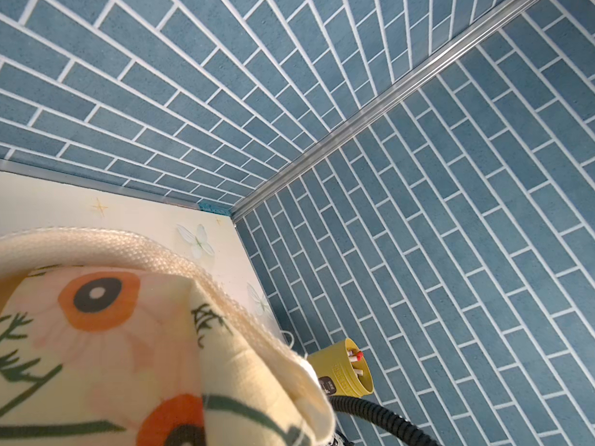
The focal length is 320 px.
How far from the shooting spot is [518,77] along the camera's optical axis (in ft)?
2.655

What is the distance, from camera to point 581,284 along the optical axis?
0.756m

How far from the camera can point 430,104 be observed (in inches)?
33.65

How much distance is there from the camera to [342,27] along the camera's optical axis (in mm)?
578

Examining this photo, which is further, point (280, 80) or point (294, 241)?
point (294, 241)

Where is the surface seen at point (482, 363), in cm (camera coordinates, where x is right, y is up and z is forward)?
(38.2, -28.6, 79.1)

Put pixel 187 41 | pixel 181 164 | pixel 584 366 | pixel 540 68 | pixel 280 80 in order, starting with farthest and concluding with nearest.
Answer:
pixel 540 68, pixel 584 366, pixel 181 164, pixel 280 80, pixel 187 41

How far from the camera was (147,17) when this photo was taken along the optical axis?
1.189 ft

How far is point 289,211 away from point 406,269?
1.059 feet

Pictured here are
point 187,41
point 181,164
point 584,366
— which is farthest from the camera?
point 584,366

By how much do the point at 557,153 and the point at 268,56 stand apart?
60.7 centimetres

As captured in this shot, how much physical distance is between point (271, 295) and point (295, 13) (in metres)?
0.656

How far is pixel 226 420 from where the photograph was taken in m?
0.063

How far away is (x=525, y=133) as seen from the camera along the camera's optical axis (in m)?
0.799

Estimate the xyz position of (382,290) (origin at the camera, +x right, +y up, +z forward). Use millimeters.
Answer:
(195, -161, 859)

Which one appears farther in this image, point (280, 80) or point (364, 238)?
point (364, 238)

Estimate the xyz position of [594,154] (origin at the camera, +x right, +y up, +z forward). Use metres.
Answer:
(0.534, 0.115, 0.768)

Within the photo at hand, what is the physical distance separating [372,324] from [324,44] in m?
0.603

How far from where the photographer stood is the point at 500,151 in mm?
809

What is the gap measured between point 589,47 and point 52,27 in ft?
3.037

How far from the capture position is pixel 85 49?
345 mm

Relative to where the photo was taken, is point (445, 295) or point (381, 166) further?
point (381, 166)

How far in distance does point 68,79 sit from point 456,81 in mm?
793
